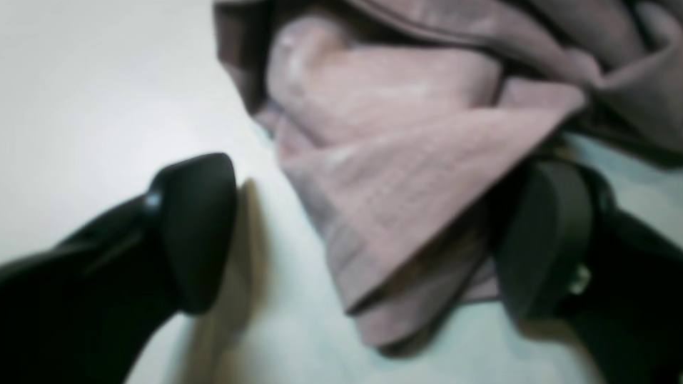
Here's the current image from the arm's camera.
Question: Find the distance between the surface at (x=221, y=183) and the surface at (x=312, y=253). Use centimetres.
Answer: I get 3.3 centimeters.

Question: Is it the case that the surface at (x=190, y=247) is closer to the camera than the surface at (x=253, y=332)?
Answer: Yes.

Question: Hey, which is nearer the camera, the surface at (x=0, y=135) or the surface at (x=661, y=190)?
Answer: The surface at (x=661, y=190) is nearer the lens.

